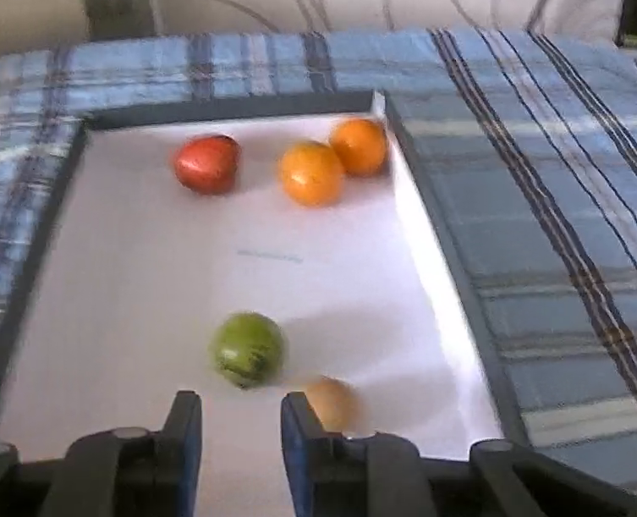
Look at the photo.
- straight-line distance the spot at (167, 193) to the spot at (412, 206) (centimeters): 13.1
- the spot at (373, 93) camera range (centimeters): 34.9
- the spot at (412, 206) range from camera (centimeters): 29.7
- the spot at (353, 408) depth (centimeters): 22.9
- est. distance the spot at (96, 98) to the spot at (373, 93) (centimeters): 20.2
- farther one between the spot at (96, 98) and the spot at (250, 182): spot at (96, 98)
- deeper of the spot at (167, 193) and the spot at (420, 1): spot at (420, 1)
